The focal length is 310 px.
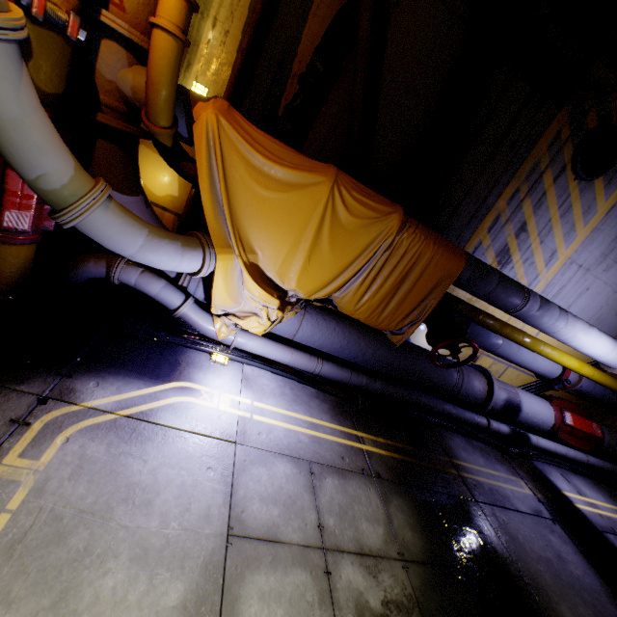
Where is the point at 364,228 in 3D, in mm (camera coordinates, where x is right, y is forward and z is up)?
(701, 3832, 1000)

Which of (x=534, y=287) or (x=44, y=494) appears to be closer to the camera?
(x=44, y=494)

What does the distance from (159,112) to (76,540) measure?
3308 mm

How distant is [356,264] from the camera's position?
400 cm

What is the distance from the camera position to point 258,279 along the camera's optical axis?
3.70m

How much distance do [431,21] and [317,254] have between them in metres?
3.42

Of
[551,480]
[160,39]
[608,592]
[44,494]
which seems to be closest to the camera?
[44,494]

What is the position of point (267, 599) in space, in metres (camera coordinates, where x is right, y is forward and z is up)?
(-0.25, 1.88, -1.77)

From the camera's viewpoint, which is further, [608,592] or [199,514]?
[608,592]

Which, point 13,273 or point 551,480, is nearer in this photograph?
point 13,273

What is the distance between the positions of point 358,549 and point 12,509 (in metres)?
2.29

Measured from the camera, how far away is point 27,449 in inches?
76.7

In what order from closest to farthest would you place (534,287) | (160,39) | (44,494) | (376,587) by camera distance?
(44,494) → (376,587) → (160,39) → (534,287)

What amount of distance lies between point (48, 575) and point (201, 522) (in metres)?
0.79

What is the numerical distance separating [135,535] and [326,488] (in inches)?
61.1

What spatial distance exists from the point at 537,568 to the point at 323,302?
3.78 metres

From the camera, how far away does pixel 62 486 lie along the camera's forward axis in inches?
73.7

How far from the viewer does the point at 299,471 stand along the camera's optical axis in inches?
110

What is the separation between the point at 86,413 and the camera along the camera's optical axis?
7.64 ft

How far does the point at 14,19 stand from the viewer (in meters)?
1.62

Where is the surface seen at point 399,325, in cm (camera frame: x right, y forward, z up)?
(136, 462, -25)

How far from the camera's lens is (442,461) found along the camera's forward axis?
405 centimetres

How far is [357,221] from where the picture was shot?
3756mm
